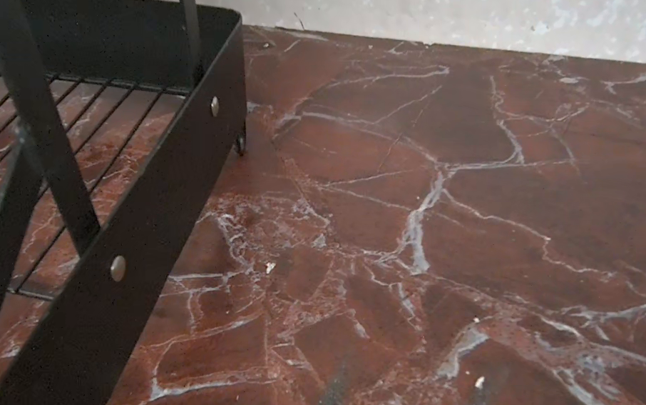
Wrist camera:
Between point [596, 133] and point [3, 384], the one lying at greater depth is point [596, 133].
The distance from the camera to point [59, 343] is 0.125 m.
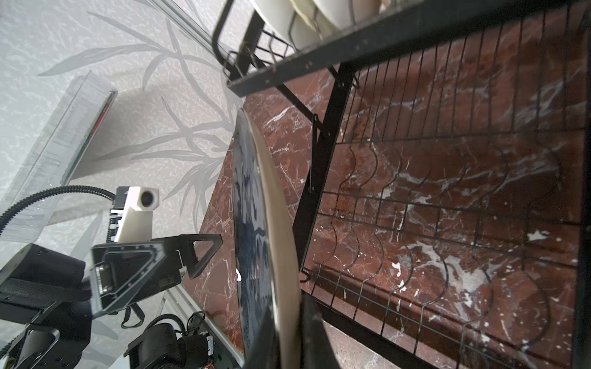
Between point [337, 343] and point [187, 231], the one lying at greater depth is point [187, 231].
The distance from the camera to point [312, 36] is 0.150 m.
